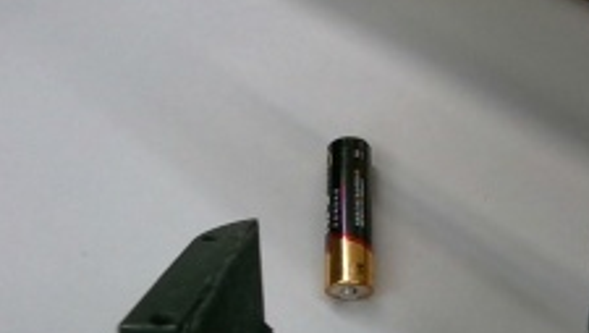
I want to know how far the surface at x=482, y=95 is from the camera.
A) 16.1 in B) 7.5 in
B)

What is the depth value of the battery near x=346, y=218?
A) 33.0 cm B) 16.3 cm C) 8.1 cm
B)

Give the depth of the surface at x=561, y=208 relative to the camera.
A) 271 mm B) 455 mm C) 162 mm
C)

